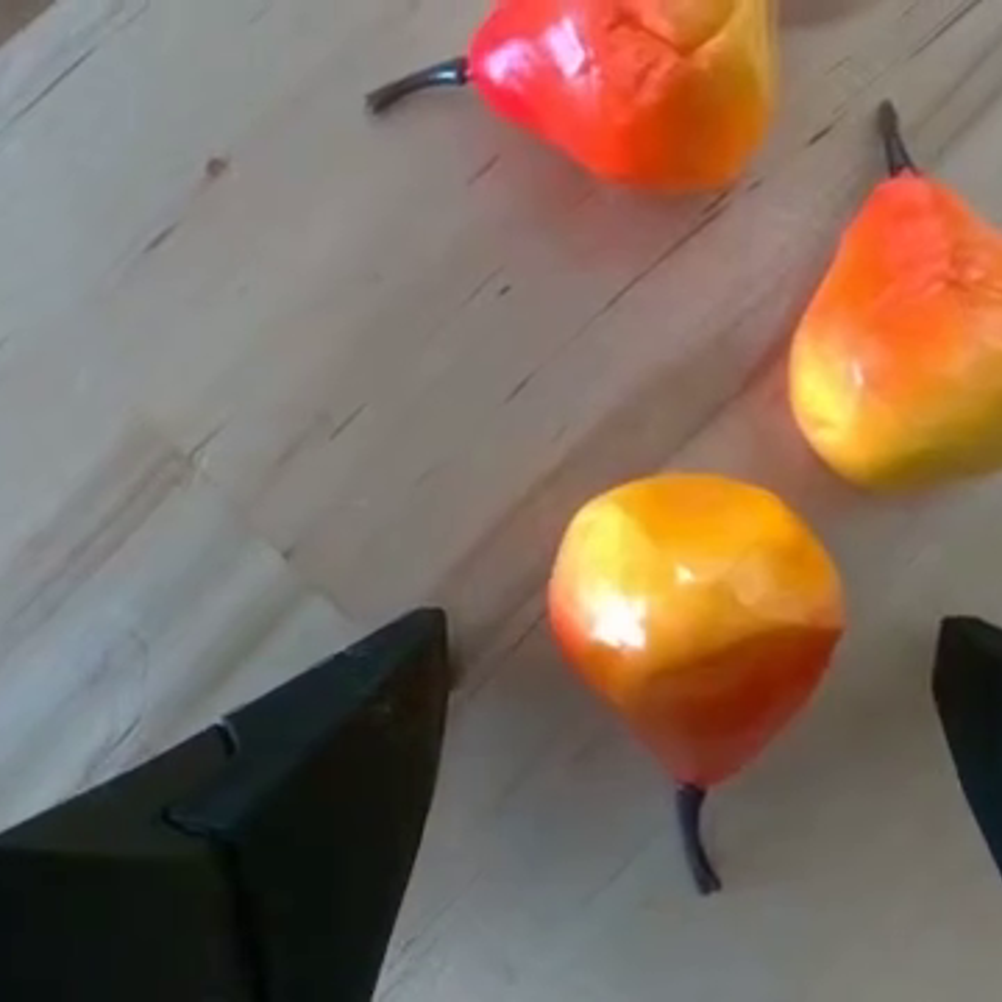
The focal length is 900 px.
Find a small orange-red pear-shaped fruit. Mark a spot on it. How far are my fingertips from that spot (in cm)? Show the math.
Where the fingertips would meet: pixel (690, 666), depth: about 11.0 cm
Small orange-red pear-shaped fruit: pixel (697, 588), depth: about 8.7 cm
Forward = object depth - fingertip depth = 8.7 - 11.0 = -2.3 cm
Right of the fingertips: about -0.1 cm
Down from the fingertips: about -1.1 cm
Straight-line distance = sqrt(forward^2 + right^2 + down^2) = sqrt((-2.3)^2 + (-0.1)^2 + (-1.1)^2) = 2.6 cm
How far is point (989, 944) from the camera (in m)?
0.111
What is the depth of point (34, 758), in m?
0.107
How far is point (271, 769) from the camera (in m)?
0.066
